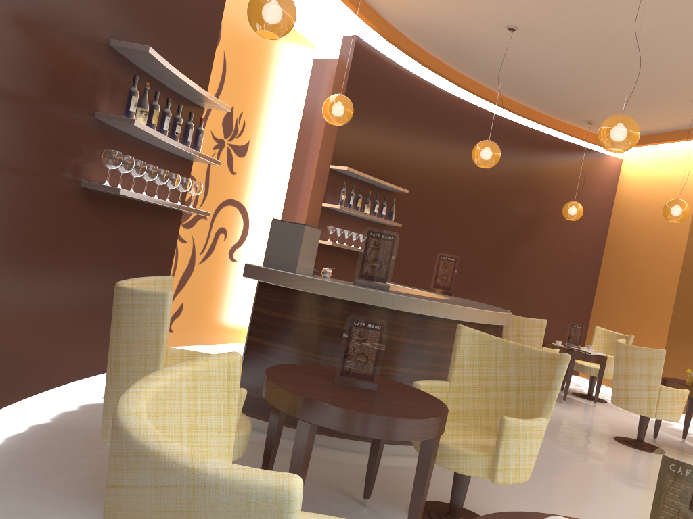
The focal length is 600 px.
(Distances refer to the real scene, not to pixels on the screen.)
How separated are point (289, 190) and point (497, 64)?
3079 millimetres

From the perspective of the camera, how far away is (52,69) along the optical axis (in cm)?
306

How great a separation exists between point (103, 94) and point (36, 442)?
2032 millimetres

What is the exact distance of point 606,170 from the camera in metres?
9.91

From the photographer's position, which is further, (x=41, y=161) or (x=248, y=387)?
(x=248, y=387)

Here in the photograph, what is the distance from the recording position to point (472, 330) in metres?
3.56

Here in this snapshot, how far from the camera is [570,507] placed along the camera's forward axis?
12.5ft

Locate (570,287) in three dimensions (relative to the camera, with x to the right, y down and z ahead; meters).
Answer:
(3.66, 0.46, 9.83)

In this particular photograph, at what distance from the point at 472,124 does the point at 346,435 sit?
5898 mm

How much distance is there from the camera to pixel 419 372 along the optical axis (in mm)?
4106

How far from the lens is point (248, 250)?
23.2 ft

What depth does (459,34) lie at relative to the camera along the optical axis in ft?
22.3

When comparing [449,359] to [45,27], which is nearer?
[45,27]

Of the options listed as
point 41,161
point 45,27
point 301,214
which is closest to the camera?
point 45,27

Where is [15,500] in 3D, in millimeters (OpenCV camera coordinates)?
(-1384, 1008, 2508)

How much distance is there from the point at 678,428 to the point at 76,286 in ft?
23.6

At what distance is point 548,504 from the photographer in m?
3.78

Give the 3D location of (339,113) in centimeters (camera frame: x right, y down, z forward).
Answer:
(-7, -136, 558)

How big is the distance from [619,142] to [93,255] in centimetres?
387

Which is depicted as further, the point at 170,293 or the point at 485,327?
the point at 485,327

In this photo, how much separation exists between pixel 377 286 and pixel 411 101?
14.2 feet

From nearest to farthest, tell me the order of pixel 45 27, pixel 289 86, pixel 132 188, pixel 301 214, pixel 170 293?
pixel 170 293, pixel 45 27, pixel 132 188, pixel 289 86, pixel 301 214

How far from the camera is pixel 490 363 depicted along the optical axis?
351 cm
